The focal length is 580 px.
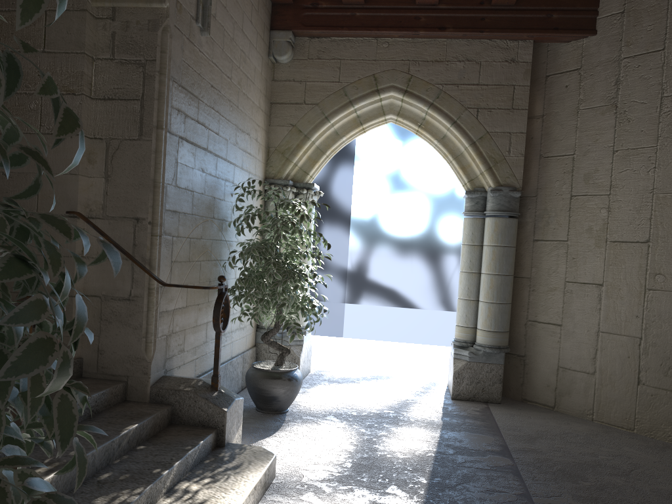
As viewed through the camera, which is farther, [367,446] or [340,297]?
[340,297]

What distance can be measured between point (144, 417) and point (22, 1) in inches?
94.8

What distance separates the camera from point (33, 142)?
2.95 m

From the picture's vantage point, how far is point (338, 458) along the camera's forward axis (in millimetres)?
3242

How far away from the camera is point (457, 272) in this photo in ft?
21.7

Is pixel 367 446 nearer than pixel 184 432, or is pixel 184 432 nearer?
pixel 184 432

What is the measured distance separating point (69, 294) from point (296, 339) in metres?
2.34

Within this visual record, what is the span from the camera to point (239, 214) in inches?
170

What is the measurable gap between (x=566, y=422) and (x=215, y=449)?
8.85 feet

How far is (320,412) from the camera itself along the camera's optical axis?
4.15m

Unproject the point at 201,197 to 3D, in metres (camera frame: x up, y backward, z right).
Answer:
(0.50, -3.54, -0.82)

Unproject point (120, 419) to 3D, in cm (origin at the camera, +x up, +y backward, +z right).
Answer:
(-65, -269, -100)

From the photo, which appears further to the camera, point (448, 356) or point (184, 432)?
point (448, 356)

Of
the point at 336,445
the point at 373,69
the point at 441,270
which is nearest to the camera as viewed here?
the point at 336,445

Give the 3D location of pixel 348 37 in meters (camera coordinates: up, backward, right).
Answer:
(2.01, -4.82, 0.10)

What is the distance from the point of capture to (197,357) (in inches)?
144

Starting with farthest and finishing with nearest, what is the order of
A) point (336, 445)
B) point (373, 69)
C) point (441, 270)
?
point (441, 270) > point (373, 69) > point (336, 445)

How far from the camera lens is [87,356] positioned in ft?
10.00

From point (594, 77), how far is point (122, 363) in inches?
155

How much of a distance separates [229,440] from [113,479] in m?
0.85

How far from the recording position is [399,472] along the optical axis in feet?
10.1

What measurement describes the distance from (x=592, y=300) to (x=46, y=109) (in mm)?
3857

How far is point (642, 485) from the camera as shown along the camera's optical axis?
123 inches
